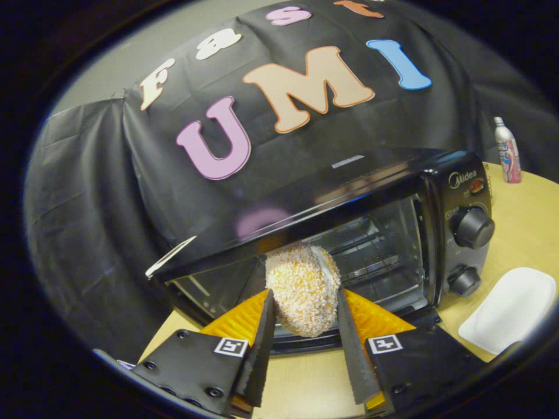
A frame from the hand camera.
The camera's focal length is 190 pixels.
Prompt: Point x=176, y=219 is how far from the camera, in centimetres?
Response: 75.7 cm from the camera.

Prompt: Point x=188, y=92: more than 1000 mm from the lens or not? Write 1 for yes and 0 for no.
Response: 0

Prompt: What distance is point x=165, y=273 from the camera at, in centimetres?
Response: 15.2 cm or so.

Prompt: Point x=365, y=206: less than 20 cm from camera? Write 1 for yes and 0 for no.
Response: 1

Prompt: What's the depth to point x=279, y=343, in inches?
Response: Around 7.3 in.

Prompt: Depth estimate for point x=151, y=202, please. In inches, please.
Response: Maybe 28.6 in.

